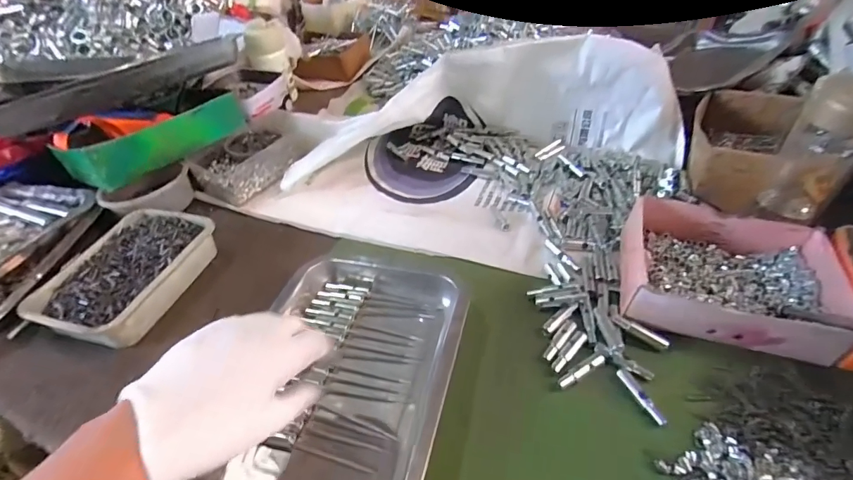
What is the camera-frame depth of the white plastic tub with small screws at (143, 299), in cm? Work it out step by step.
Edge pixels: (63, 335), (207, 217)
Physical size parallel to the image plane ≈ 21.6 cm
Size in the image = √((207 - 63)² + (335 - 217)²) = 186 px
Focal length ≈ 420 px
Depth = focal length × physical size / size in the image = 420 × 21.6 / 186 = 48.8 cm
